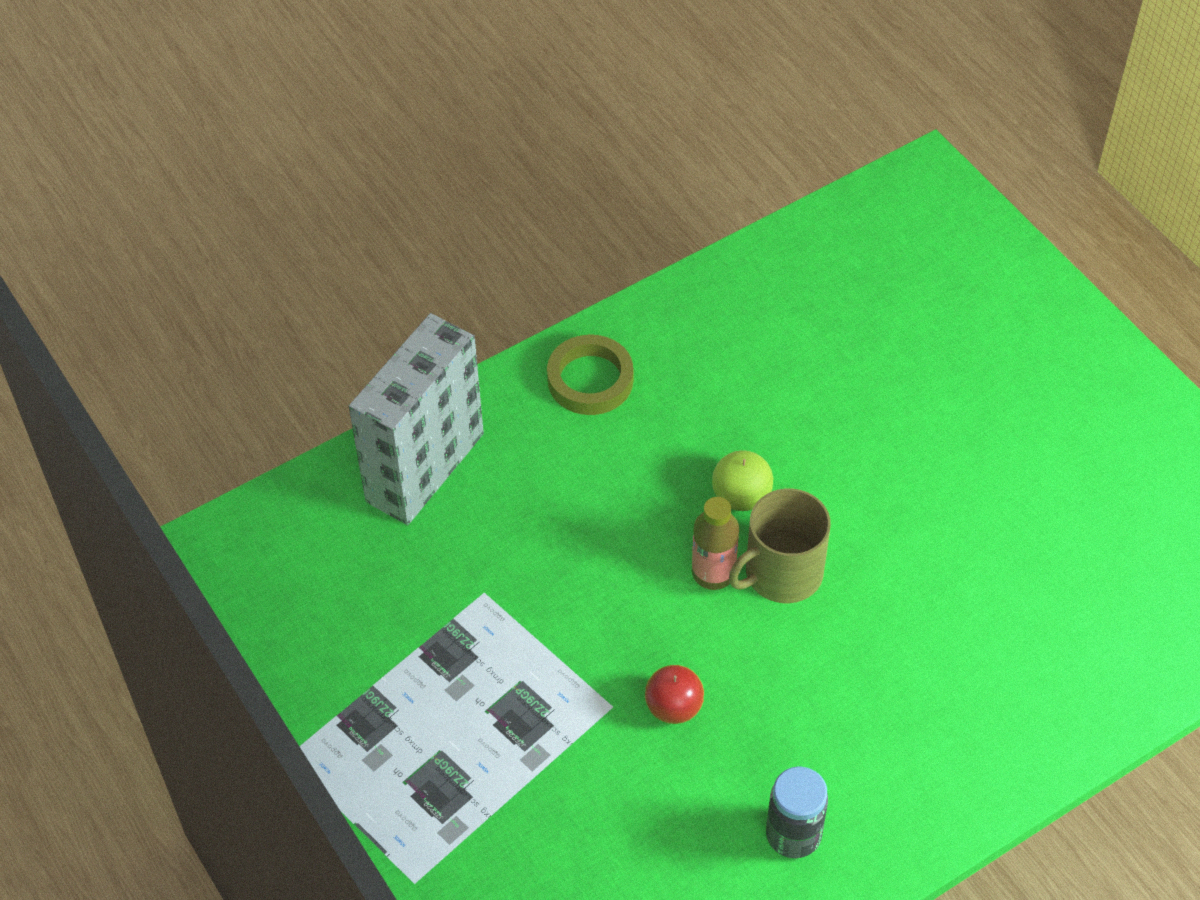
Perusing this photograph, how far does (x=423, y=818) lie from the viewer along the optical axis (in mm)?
2316

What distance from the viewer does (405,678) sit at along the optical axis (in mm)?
2415

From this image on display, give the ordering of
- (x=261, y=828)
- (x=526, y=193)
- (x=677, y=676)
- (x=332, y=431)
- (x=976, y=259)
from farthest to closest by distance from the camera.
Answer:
1. (x=526, y=193)
2. (x=332, y=431)
3. (x=976, y=259)
4. (x=677, y=676)
5. (x=261, y=828)

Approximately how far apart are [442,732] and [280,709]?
184mm

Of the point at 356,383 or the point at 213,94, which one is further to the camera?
the point at 213,94

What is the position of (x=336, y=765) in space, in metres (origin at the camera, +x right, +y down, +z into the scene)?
(-0.288, 0.345, 2.354)

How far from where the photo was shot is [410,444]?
7.975ft

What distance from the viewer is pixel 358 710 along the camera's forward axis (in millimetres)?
2392

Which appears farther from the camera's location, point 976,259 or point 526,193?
point 526,193

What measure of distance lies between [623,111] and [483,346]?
23.34 inches

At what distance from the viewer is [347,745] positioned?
7.767 feet

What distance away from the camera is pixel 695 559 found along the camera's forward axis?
2.45 metres

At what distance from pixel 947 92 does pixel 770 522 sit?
5.633 ft

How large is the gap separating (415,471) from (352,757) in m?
0.34

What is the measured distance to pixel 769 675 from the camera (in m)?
2.41

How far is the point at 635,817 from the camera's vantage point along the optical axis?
2315 millimetres

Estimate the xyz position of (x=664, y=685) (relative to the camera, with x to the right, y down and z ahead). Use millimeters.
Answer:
(70, 256, 2341)
